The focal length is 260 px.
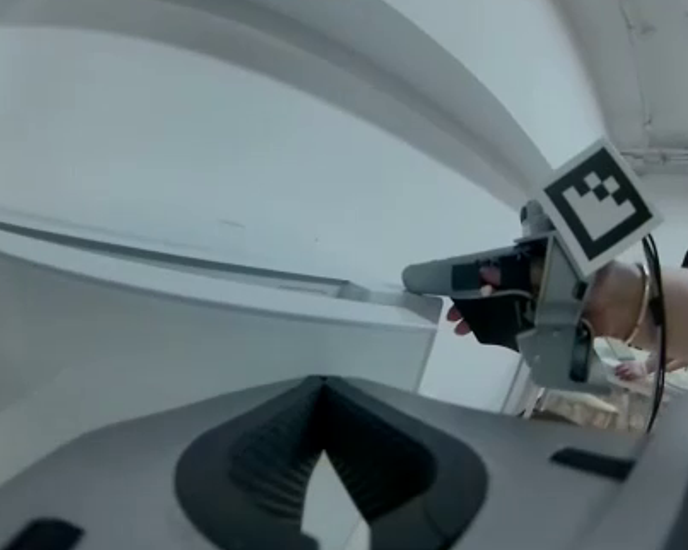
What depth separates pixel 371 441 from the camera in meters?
0.082

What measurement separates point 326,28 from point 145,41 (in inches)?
13.81

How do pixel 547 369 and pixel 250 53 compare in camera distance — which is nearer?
pixel 547 369

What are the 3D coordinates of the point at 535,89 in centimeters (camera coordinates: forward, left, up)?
(62.9, -65.4, 60.1)

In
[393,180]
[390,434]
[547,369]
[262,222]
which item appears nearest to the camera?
[390,434]

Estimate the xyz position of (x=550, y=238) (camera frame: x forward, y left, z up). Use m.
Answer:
(0.133, -0.125, 0.020)

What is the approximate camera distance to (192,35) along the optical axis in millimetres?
296

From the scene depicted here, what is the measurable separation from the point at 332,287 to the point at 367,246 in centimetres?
38.6

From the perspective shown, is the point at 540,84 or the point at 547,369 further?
the point at 540,84

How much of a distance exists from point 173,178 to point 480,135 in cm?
86.3

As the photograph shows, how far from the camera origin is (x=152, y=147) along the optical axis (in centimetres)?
32.0

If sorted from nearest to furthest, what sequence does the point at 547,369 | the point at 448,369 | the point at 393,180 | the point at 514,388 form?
the point at 547,369, the point at 393,180, the point at 448,369, the point at 514,388

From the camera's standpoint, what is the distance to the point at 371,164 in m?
0.545

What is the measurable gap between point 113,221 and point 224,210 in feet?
0.605

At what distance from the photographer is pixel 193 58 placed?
1.023ft

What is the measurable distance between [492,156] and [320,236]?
2.377 feet

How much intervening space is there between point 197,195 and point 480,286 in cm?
41.9

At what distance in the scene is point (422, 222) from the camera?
66.3 centimetres

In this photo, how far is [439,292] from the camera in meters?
0.207

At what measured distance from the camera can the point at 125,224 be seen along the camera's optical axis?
1.058 feet

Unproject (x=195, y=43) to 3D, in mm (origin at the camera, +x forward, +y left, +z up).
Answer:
(304, 256, 401)

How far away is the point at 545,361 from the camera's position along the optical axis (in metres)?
0.155

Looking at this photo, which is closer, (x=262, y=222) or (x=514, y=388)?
(x=262, y=222)
